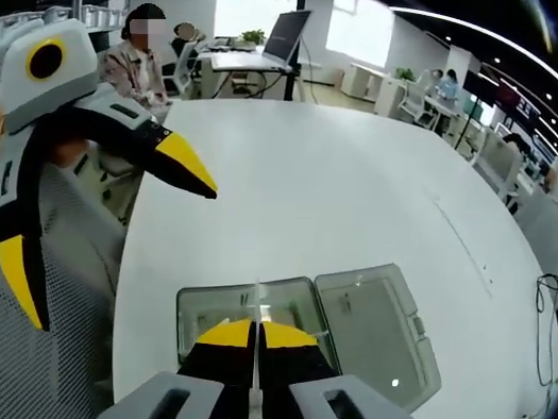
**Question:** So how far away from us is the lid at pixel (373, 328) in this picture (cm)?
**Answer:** approximately 18.0 centimetres

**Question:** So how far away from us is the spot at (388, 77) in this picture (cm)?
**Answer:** approximately 312.0 centimetres

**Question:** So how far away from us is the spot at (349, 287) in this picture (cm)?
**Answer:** approximately 20.8 centimetres

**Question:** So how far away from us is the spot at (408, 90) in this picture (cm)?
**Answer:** approximately 268.7 centimetres

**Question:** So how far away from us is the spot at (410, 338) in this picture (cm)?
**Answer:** approximately 17.3 centimetres

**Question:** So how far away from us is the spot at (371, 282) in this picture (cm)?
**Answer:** approximately 21.7 centimetres

